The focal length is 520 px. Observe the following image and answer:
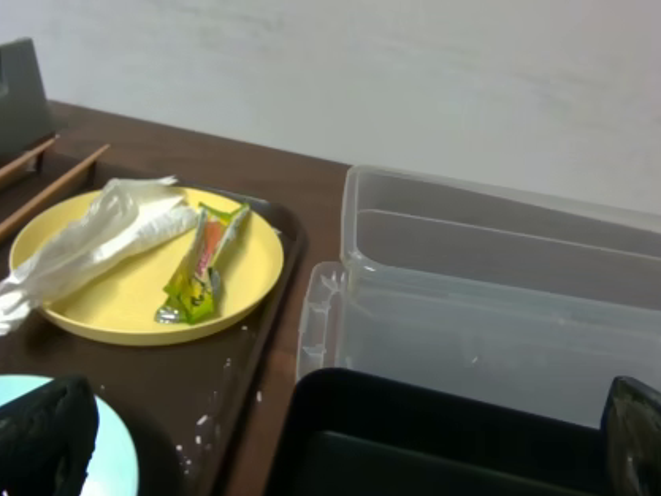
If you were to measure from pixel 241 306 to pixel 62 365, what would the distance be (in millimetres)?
115

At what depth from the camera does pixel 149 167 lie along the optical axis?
528 millimetres

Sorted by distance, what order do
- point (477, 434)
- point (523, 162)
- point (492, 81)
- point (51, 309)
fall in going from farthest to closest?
point (523, 162) → point (492, 81) → point (51, 309) → point (477, 434)

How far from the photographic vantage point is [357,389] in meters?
0.278

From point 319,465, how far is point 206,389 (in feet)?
0.260

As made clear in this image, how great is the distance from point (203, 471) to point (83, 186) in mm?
310

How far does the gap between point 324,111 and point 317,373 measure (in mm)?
388

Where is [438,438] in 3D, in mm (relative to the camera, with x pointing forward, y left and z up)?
(284, -59, -104)

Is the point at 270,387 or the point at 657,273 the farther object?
the point at 657,273

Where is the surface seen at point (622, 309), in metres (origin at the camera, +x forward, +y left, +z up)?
(0.273, -0.157, -0.033)

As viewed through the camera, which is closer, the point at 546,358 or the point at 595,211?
the point at 546,358

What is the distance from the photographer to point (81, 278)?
1.122 ft

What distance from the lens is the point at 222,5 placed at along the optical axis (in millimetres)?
548

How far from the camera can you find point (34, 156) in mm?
478

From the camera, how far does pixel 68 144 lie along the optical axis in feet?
1.769

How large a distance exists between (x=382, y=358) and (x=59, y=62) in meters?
0.536

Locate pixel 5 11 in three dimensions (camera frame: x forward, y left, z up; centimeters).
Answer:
(58.6, 37.3, 27.1)

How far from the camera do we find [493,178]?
0.597m

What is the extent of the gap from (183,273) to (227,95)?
307 mm

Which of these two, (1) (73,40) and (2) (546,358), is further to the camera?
(1) (73,40)

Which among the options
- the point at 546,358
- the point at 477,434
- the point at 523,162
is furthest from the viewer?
the point at 523,162

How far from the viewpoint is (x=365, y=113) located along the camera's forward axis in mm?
583

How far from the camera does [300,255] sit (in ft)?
1.441
